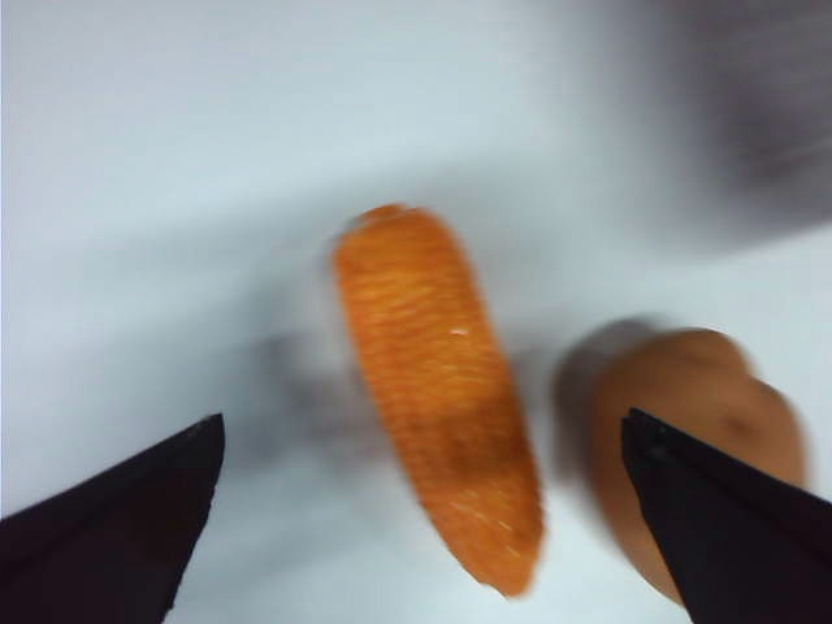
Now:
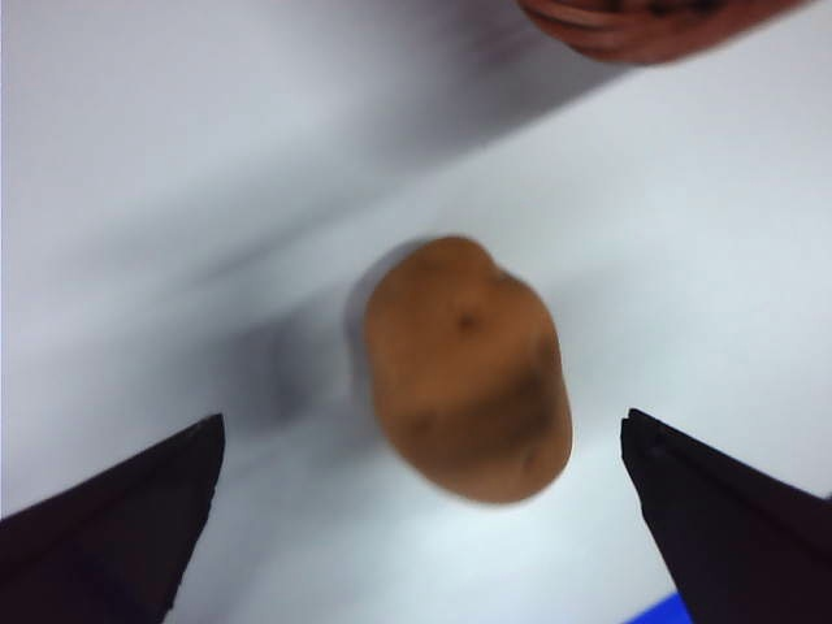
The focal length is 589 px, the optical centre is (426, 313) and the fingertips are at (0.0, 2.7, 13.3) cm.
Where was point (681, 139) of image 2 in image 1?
out of view
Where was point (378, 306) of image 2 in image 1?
[622, 384]
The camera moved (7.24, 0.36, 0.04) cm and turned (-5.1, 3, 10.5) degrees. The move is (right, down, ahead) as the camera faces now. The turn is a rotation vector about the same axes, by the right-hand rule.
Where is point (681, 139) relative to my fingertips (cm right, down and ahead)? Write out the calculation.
Same point in image 1: out of view, so can't triangulate
Estimated depth: about 26.3 cm
Right of the camera = (x - centre x) * depth / focal length = (681 - 426) * 26.3 / 589 = 11.4 cm
Down from the camera = (y - centre y) * depth / focal length = (139 - 313) * 26.3 / 589 = -7.8 cm
Offset = (right, down, depth) - fingertips = (11.4, -7.8, 26.3) - (0.0, 2.7, 13.3) = (11.4, -10.5, 13.0) cm
Would the fingertips close on that exact spot? no
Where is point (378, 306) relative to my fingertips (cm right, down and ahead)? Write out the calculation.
Same point in image 1: (622, 384)
Lens distortion: small
Without the rotation = (622, 384) rotated by (5.1, -3, -10.5) degrees = (592, 298)
Shift in x = 592 - 378 = 214 px
Pixels from centre = 592 - 426 = 166 px
Depth = (focal length * move right - pixels from centre * move ahead) / shift = (589 * 7.24 - 166 * 0.04) / 214 = (4264.36 - 6.64) / 214 = 4257.72 / 214 = 19.9 cm
Right of the camera = (x - centre x) * depth / focal length = (378 - 426) * 19.9 / 589 = -1.6 cm
Down from the camera = (y - centre y) * depth / focal length = (306 - 313) * 19.9 / 589 = -0.2 cm
Offset = (right, down, depth) - fingertips = (-1.6, -0.2, 19.9) - (0.0, 2.7, 13.3) = (-1.6, -2.9, 6.6) cm
Would the fingertips close on that exact spot? no
